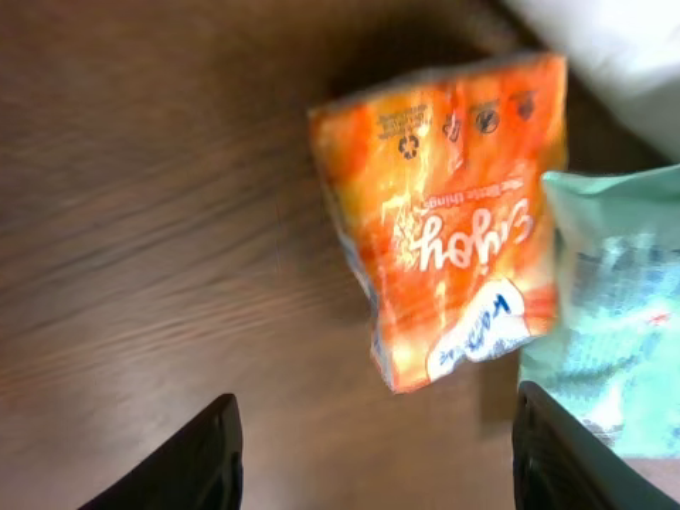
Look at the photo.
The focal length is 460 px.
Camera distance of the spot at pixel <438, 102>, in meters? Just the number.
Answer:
0.088
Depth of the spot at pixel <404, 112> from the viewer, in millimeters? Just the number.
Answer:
88
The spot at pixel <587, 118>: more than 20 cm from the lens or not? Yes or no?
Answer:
No
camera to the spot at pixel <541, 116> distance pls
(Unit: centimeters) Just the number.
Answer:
9.1
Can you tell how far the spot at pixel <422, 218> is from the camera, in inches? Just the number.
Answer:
3.8
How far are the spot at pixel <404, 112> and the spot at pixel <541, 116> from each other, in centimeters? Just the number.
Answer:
2.9
